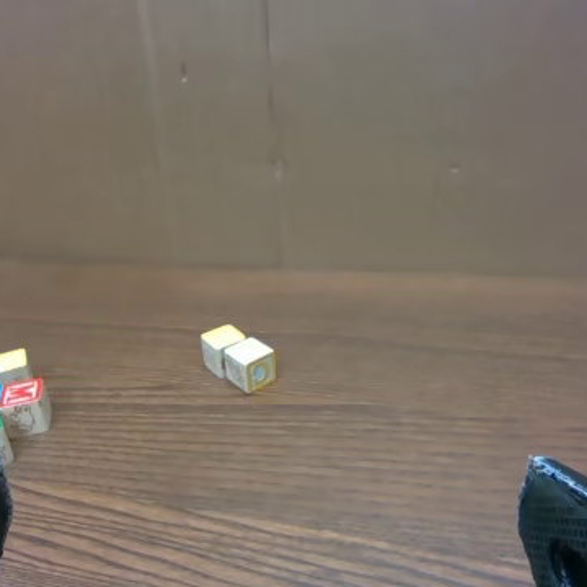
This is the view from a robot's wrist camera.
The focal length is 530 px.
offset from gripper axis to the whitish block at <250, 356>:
left 1.1 centimetres; down 15.1 centimetres
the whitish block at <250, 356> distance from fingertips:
32.8 centimetres
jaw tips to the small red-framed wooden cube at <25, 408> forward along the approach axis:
24.6 centimetres
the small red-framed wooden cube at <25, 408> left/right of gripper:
left
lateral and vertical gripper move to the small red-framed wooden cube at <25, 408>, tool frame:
left 17.6 centimetres; down 17.0 centimetres
